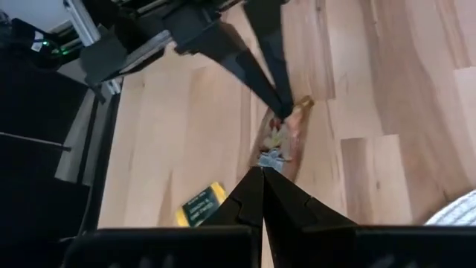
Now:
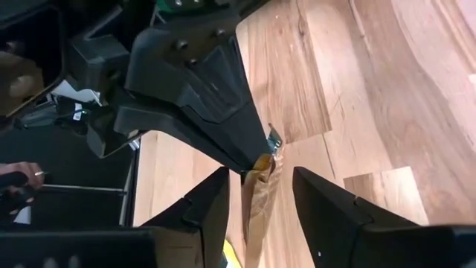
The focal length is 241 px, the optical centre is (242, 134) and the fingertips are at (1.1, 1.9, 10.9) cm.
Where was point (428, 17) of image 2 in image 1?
[431, 17]
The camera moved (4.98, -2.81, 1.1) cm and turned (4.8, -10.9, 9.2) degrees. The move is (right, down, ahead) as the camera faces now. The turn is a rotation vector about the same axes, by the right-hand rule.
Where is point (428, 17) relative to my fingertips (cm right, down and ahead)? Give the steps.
In image 1: (431, 17)
Lens distortion: small
Without the rotation = (431, 17) rotated by (-4.8, 10.9, -9.2) degrees = (482, -13)
Parallax in x = 482 − 428 = 54 px
Pixels from centre = 482 − 242 = 240 px
Depth = (focal length × move right − pixels from centre × move ahead) ÷ parallax = (241 × 4.98 − 240 × 1.1) ÷ 54 = (1200.18 − 264) ÷ 54 = 936.18 ÷ 54 = 17.3 cm
Right of the camera ≈ 13.5 cm
Down from the camera ≈ -8.5 cm
Offset = (right, down, depth) − fingertips = (13.5, -8.5, 17.3) − (1.1, 1.9, 10.9) = (12.4, -10.4, 6.4) cm
Between the fingers? no
